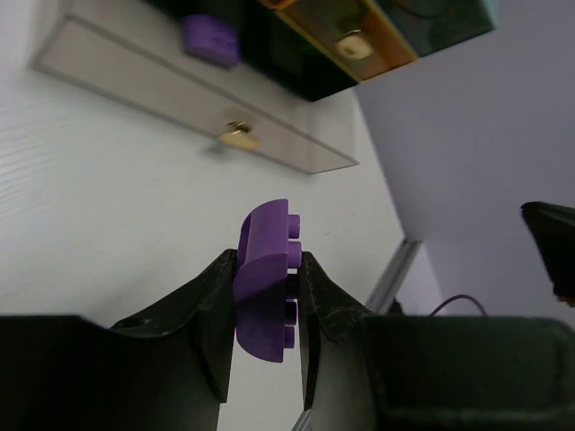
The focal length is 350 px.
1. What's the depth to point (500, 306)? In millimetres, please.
Point (500, 306) sits about 739 millimetres away.
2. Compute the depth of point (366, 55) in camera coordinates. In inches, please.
It's roughly 14.7 inches from the lens.
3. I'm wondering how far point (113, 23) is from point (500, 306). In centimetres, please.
The distance is about 83.0 centimetres.
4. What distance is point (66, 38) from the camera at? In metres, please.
0.235 metres or so.
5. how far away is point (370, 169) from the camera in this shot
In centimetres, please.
Roughly 62.2 centimetres from the viewpoint.
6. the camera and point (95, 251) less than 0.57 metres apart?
Yes.
